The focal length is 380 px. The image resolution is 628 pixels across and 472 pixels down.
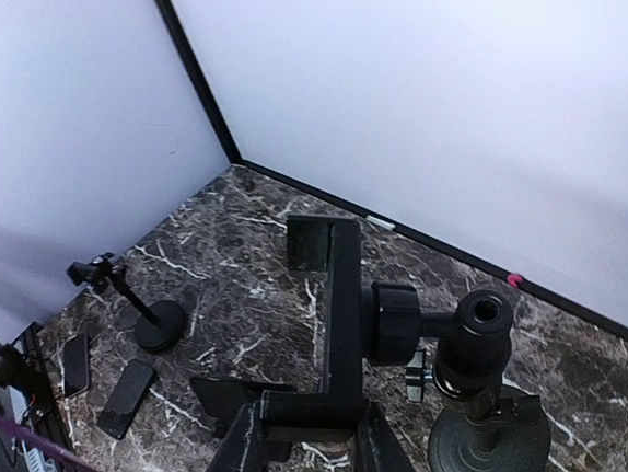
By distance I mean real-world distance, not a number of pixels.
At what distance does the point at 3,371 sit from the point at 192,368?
39.7cm

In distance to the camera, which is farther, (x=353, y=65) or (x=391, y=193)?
(x=391, y=193)

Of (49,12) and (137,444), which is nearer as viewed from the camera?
(137,444)

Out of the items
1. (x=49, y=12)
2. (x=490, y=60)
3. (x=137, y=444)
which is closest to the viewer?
(x=490, y=60)

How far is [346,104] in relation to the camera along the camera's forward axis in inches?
23.40

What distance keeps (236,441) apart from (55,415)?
0.76m

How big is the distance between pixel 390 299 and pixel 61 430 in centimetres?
73.6

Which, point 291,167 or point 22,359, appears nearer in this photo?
point 22,359

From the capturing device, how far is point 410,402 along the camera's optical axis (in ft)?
1.49

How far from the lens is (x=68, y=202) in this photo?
2.480 feet

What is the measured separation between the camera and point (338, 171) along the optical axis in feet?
2.43

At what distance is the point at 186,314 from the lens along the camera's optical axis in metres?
0.67

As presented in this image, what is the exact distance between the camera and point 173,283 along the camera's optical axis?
2.413 ft

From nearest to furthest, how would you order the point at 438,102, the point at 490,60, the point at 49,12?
the point at 490,60 → the point at 438,102 → the point at 49,12

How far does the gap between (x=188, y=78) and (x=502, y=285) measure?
0.84m

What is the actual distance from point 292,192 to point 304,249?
705mm

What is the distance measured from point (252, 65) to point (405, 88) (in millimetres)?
359

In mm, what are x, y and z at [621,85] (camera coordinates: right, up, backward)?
(307, 147, -265)

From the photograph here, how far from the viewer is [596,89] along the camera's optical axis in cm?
29.0

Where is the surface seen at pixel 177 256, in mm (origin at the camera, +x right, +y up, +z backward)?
(-299, -46, -788)

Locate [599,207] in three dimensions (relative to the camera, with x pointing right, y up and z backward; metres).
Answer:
(0.352, 0.033, -0.371)

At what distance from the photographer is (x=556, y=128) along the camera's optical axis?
14.05 inches

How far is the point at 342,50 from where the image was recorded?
0.51m
